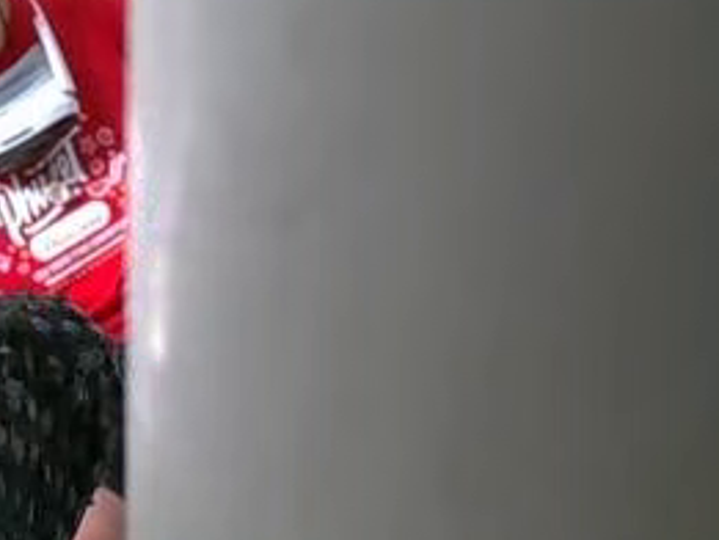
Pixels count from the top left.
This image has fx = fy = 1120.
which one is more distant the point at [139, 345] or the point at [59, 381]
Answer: The point at [59, 381] sits farther back.
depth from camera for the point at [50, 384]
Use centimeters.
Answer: I'd estimate 8.2 cm.
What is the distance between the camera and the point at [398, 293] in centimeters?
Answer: It's about 5.7 cm away.
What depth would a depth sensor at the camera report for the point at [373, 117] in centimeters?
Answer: The point at [373, 117] sits about 5.4 cm away.
